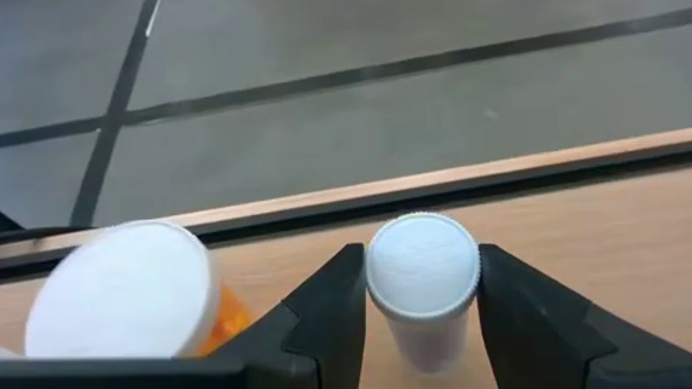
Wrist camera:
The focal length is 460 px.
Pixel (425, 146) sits 1.33 m from the camera.
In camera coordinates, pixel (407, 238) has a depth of 0.11 m.
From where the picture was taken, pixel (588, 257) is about 0.17 m away.
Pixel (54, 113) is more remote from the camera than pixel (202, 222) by 1.51 m.
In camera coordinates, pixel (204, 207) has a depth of 1.35 m.
